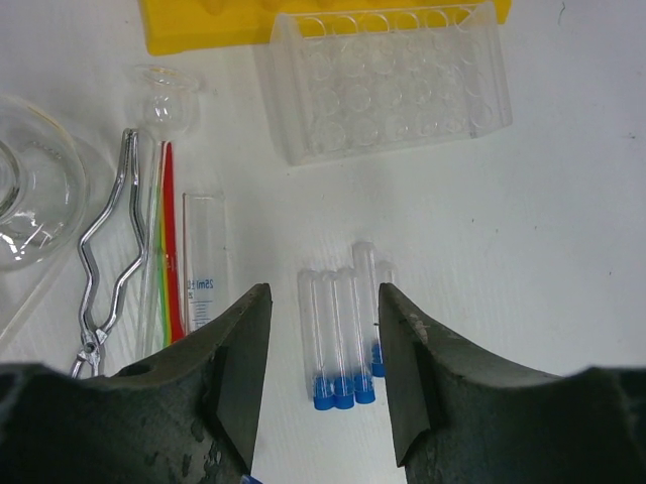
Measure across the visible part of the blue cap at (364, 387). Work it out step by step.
Actual size ≈ 1.7 cm
Edges: (364, 374), (364, 403)
Size in pixels = 403 - 374 = 29 px
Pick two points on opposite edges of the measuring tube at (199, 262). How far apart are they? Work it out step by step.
Actual size ≈ 2.3 cm
Edges: (184, 263), (226, 262)
Size in pixels = √((226 - 184)² + (263 - 262)²) = 42 px
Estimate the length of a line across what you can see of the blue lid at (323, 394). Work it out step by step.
Actual size ≈ 1.9 cm
Edges: (323, 377), (323, 409)
Size in pixels = 409 - 377 = 32 px
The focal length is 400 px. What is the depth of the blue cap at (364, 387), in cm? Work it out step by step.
Depth = focal length · actual size / size in pixels = 400 · 1.7 / 29 = 23.4 cm
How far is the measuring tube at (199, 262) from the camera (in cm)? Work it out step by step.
Depth = focal length · actual size / size in pixels = 400 · 2.3 / 42 = 21.9 cm
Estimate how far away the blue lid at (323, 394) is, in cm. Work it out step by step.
Depth = focal length · actual size / size in pixels = 400 · 1.9 / 32 = 23.8 cm
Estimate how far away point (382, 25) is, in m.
0.245
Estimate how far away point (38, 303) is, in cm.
20.7
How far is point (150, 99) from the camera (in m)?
0.218
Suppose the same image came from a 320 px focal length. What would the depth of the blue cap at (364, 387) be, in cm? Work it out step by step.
Depth = focal length · actual size / size in pixels = 320 · 1.7 / 29 = 18.8 cm
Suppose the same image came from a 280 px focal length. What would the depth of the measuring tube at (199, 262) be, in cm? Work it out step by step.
Depth = focal length · actual size / size in pixels = 280 · 2.3 / 42 = 15.3 cm
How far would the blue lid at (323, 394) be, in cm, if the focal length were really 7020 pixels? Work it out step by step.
Depth = focal length · actual size / size in pixels = 7020 · 1.9 / 32 = 416.8 cm
